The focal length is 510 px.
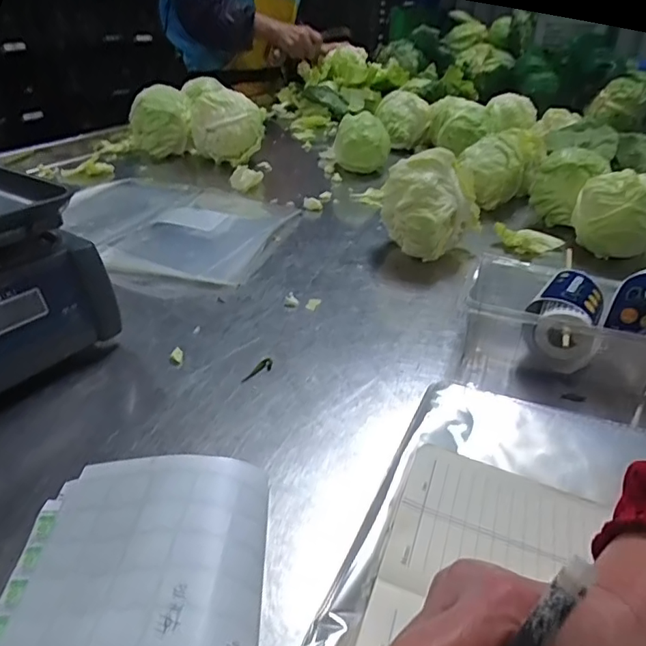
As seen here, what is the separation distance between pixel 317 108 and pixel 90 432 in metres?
1.067

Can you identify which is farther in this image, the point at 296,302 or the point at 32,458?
the point at 296,302

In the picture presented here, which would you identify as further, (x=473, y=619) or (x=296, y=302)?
(x=296, y=302)

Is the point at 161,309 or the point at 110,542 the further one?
the point at 161,309

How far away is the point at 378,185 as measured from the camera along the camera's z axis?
2.879ft

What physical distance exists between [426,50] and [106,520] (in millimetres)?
1421

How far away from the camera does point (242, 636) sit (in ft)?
0.793

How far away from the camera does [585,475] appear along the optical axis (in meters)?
0.333

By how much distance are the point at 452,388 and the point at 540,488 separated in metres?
0.100

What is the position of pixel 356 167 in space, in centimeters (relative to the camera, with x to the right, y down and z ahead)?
(6.0, -28.1, 91.7)

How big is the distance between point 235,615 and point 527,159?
0.742 m

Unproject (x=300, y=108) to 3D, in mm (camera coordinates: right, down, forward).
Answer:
(-57, -549, 1299)

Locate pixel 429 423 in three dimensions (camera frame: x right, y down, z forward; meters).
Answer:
(0.077, 0.073, 0.367)

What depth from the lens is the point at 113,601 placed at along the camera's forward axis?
253mm

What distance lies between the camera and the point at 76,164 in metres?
0.848

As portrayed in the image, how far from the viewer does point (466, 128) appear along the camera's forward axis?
2.760 feet

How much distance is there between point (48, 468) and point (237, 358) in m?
0.172

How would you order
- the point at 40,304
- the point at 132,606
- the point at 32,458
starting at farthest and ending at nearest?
the point at 40,304 > the point at 32,458 > the point at 132,606

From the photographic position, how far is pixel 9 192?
0.435 metres

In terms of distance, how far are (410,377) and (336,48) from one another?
114.8 cm

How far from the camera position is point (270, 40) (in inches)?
48.97

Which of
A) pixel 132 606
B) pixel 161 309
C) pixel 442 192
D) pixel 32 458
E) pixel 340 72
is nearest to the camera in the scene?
pixel 132 606

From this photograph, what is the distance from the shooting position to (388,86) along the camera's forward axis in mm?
1311
